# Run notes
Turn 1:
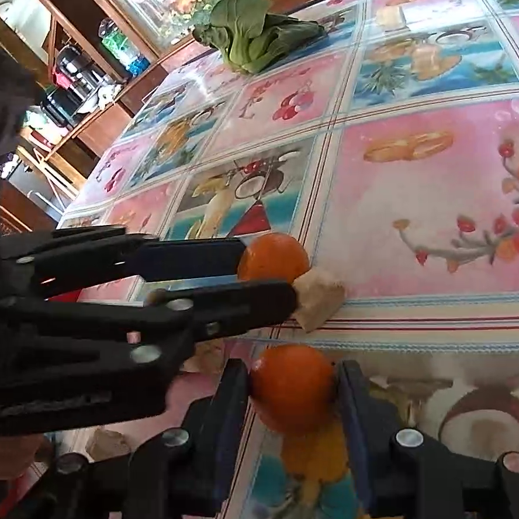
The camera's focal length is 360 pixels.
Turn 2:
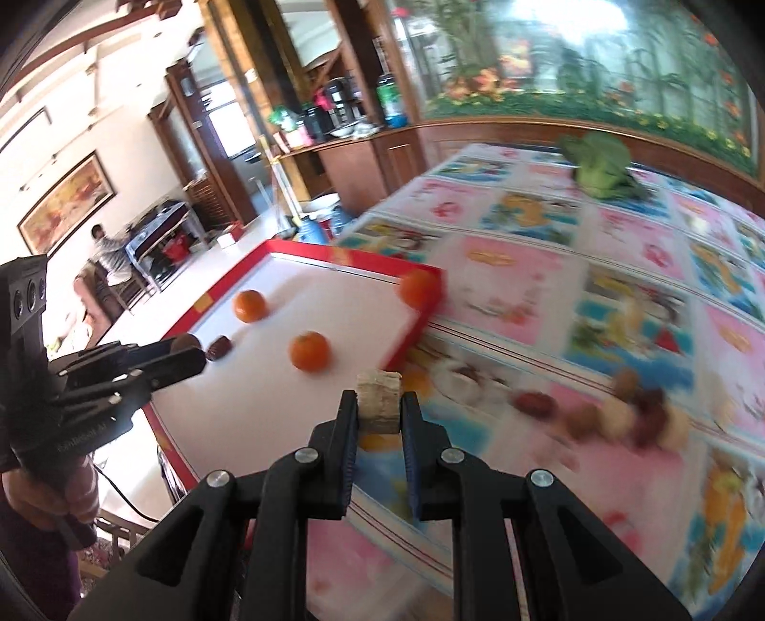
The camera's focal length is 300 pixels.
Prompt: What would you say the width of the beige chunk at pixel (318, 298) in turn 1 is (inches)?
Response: around 1.0 inches

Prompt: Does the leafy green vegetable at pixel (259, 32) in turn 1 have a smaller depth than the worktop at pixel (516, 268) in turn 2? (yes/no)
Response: no

